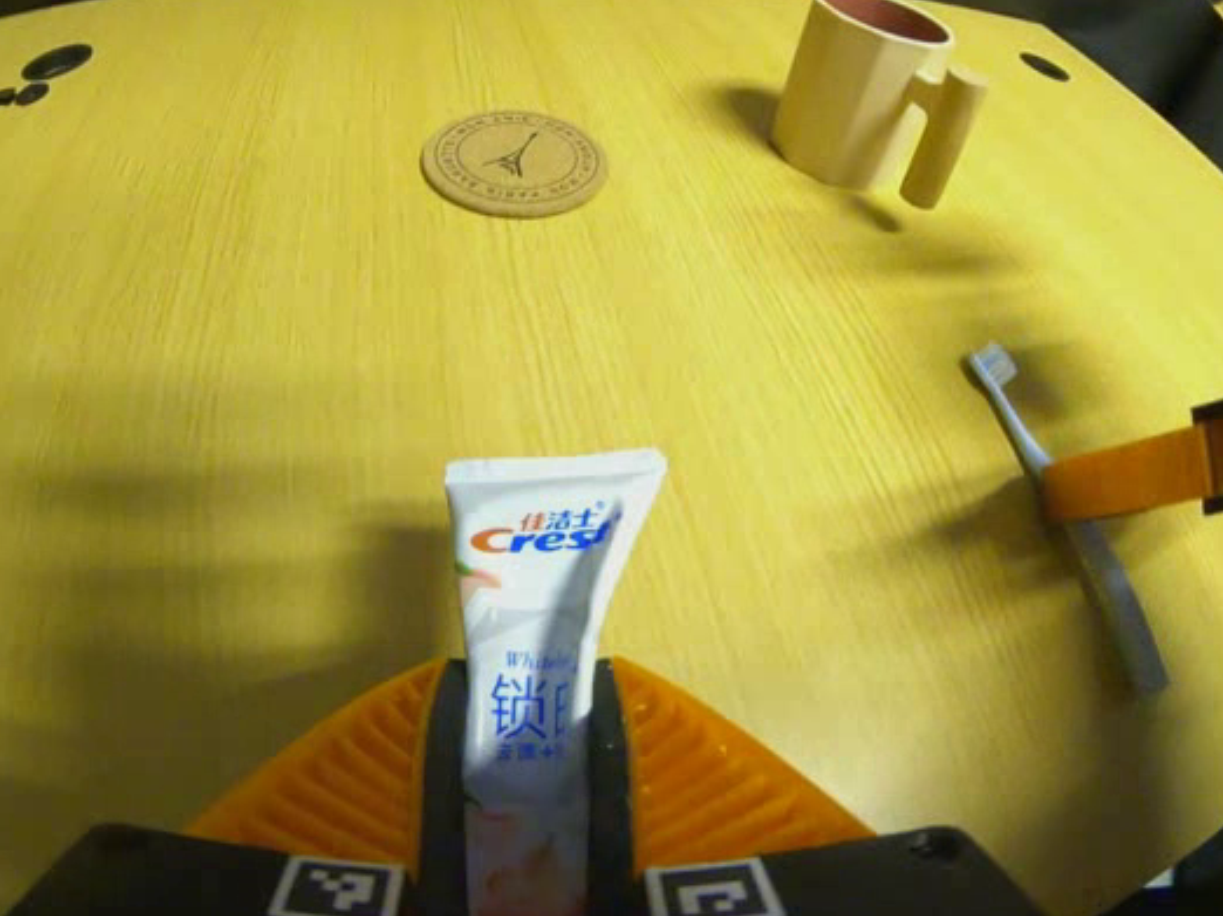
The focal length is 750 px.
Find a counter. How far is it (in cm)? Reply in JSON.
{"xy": [165, 373], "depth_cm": 26.2}
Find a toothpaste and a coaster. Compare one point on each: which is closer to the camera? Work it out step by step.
Toothpaste: at (540, 631), depth ≈ 13.0 cm
Coaster: at (514, 165), depth ≈ 35.4 cm
Compare the depths: 13.0 < 35.4
Closer: toothpaste
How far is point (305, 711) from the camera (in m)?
0.188
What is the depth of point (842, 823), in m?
0.079
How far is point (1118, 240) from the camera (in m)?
0.377
